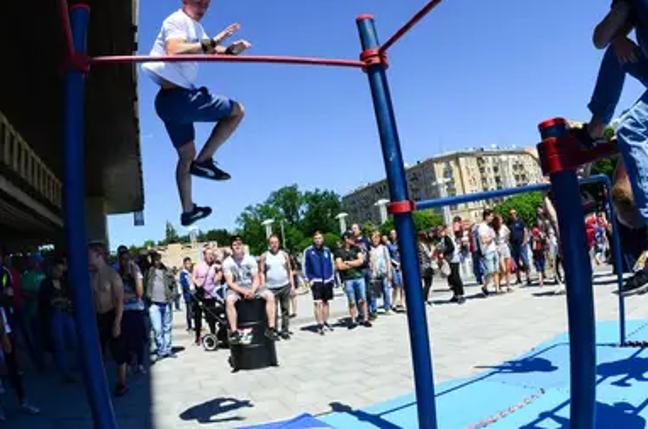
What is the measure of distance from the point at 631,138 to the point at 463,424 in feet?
6.93

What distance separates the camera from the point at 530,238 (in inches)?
552

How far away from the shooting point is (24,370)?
8.12 metres

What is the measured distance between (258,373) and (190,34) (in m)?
4.45

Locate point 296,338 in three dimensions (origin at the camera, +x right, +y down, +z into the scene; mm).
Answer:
(-471, 2038, 9045)

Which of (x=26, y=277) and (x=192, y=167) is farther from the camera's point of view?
(x=26, y=277)

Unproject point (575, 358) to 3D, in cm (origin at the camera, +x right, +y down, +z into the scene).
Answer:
(101, 58, 223)

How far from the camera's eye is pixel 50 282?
7321 millimetres

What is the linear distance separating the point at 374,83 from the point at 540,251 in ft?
35.7

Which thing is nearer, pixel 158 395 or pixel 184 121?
pixel 184 121

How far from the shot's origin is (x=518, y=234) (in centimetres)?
1246

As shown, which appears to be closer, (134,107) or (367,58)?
(367,58)

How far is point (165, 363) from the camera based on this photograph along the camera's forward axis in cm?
793

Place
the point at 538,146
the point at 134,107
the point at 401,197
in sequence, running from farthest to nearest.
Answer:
the point at 134,107, the point at 401,197, the point at 538,146

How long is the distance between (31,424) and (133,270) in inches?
91.2

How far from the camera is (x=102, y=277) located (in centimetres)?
597

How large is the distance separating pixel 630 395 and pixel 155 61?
3.56 m

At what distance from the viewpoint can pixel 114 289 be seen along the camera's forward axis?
19.7 ft

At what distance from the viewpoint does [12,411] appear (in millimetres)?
5390

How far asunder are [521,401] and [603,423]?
0.74 m

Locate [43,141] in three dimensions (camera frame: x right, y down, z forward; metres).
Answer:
(-7.41, -1.93, 14.02)

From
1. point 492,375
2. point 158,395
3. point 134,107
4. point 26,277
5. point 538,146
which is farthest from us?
point 134,107

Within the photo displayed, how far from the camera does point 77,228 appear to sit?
8.36 ft
